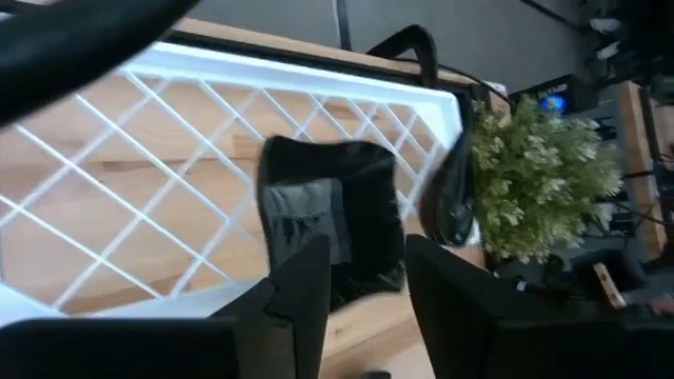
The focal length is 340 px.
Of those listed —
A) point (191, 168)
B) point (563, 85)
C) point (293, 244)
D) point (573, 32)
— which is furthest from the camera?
point (573, 32)

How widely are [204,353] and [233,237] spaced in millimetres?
317

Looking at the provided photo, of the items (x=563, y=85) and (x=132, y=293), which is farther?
(x=563, y=85)

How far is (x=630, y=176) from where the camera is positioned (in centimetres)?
127.3

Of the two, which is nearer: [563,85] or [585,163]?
[585,163]

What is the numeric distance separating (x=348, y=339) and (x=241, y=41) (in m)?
0.35

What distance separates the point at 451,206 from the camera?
26.9cm

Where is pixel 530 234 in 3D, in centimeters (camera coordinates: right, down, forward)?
(22.1, 4.8, 39.2)

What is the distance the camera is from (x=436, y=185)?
0.902 feet

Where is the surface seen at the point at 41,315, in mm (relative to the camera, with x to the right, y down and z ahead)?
(-125, 51, 141)

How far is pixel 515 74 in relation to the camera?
2414 mm

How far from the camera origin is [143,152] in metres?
0.30

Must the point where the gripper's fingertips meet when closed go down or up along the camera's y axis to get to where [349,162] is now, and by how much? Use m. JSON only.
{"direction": "up", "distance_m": 0.036}

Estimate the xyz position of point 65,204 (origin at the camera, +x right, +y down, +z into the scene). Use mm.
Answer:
(-211, 9, 260)

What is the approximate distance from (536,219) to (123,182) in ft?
1.36

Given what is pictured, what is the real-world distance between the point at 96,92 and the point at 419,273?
309 mm

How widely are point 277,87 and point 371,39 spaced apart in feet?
5.26

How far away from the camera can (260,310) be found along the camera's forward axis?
0.06 meters

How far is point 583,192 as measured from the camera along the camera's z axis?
36.5cm

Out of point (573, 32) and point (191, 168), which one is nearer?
point (191, 168)

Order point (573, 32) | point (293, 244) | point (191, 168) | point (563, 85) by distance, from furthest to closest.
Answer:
1. point (573, 32)
2. point (563, 85)
3. point (191, 168)
4. point (293, 244)

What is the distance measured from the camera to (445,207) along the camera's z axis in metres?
0.27

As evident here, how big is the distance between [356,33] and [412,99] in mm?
1473

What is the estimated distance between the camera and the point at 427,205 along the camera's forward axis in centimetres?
27.3

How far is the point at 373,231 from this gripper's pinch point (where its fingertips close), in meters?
0.08

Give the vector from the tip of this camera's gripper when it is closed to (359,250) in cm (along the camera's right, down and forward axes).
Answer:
(0.1, 1.1, 7.3)

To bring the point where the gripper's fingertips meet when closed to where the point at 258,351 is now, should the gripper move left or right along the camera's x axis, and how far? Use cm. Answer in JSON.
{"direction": "left", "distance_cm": 2.0}
